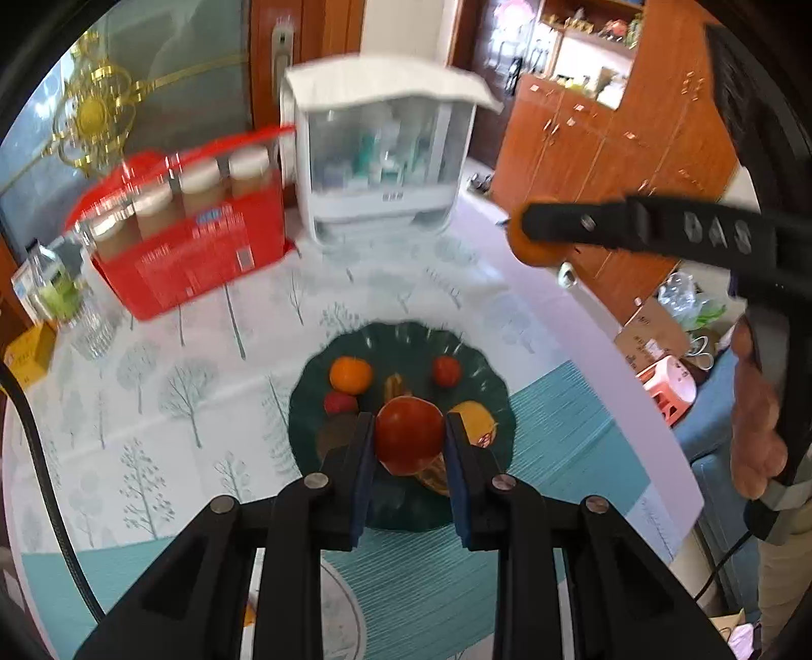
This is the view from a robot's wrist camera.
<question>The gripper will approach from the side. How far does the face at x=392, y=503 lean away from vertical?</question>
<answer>68 degrees</answer>
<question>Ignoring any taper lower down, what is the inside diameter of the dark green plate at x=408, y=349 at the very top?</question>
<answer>9 inches</answer>
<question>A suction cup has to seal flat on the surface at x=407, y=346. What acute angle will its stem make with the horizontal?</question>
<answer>71 degrees</answer>
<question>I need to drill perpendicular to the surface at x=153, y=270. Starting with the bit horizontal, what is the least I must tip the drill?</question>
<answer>8 degrees</answer>
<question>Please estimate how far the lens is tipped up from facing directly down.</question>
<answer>38 degrees</answer>
